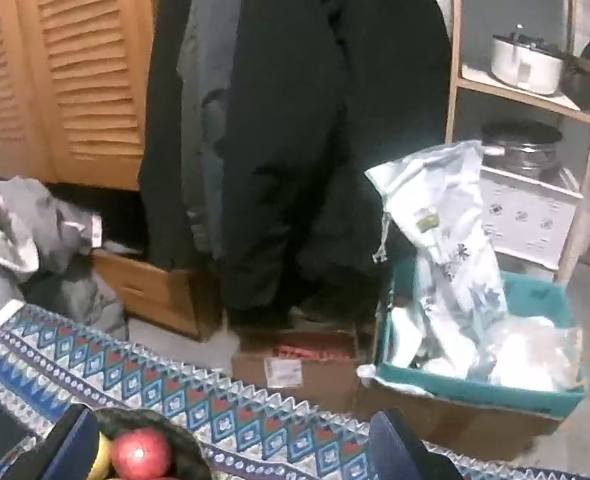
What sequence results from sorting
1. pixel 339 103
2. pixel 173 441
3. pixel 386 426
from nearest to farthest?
pixel 386 426 → pixel 173 441 → pixel 339 103

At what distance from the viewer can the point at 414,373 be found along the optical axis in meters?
0.56

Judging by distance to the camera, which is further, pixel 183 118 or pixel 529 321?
pixel 183 118

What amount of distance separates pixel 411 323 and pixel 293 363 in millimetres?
268

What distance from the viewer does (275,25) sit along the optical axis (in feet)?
1.77

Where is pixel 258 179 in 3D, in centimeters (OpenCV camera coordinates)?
(-5.0, -8.6, 58.9)

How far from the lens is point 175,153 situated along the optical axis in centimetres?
68.1

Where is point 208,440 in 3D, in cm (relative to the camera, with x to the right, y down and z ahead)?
(-9.9, 23.5, 44.4)

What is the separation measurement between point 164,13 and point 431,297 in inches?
24.93

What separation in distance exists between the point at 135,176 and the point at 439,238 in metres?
0.61

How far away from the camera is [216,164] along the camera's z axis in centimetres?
64.0

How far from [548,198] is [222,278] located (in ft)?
2.01

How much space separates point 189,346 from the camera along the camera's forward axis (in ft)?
3.42

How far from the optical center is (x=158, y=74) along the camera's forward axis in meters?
0.64

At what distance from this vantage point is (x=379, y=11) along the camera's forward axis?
1.980ft

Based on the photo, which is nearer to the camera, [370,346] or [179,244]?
[179,244]

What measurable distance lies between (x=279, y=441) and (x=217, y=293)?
644 millimetres

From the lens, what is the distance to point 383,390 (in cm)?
59.3

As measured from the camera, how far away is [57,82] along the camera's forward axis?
77.8cm

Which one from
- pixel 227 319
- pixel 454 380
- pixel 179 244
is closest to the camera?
pixel 454 380

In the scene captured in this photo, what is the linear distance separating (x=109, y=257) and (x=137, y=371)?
23.26 inches

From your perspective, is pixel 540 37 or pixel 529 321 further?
pixel 540 37

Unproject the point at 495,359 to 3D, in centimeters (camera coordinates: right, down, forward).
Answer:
(31.6, 17.0, 57.6)
